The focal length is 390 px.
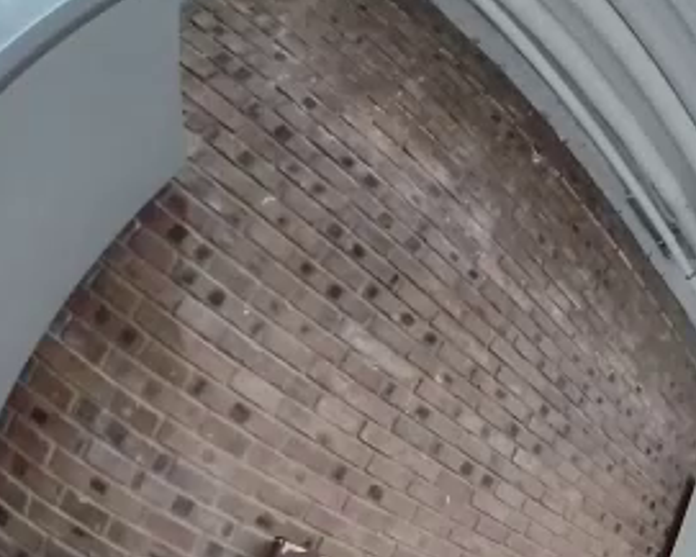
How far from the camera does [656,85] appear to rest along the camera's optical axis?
3.178 ft

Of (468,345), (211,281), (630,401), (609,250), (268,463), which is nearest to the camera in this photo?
(268,463)

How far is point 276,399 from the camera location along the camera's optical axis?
0.885 m

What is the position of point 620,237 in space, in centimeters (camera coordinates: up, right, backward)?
(23.7, 102.9, -132.6)

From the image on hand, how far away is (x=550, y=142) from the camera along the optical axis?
134.6 cm

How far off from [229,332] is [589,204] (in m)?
1.272

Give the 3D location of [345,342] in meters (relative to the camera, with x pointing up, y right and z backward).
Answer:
(-0.149, -0.009, -0.957)

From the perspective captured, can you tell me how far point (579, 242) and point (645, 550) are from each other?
1.290 m

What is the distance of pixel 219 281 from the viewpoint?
3.097 feet

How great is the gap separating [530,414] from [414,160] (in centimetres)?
82.1

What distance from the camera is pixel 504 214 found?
3.900ft

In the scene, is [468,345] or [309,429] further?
[468,345]

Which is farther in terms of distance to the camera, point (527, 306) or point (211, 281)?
point (527, 306)

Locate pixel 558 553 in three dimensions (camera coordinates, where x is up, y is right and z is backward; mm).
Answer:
(-851, 606, -869)

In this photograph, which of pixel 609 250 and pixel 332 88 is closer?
pixel 332 88

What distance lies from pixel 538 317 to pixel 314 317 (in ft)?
2.184

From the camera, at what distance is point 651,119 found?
1.244 metres

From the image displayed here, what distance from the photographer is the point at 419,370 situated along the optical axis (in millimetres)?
976

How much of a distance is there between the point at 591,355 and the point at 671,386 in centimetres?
54.1

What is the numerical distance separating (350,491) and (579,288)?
3.247ft

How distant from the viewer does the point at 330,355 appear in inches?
37.10

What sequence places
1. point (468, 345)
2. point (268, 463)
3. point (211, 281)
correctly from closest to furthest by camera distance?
1. point (268, 463)
2. point (211, 281)
3. point (468, 345)

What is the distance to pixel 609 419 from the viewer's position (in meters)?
1.065
